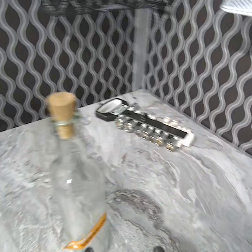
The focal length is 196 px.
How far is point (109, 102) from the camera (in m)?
0.706
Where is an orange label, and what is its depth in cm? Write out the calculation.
Location: (92, 234)
Endpoints: (71, 249), (106, 221)
Size in the image = sqrt((106 - 71)^2 + (249 - 221)^2) = 45 px
Physical size: about 6.1 cm
Depth = focal length * physical size / size in the image = 196 * 6.1 / 45 = 26.6 cm
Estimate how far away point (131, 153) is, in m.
0.535
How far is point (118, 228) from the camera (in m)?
0.380
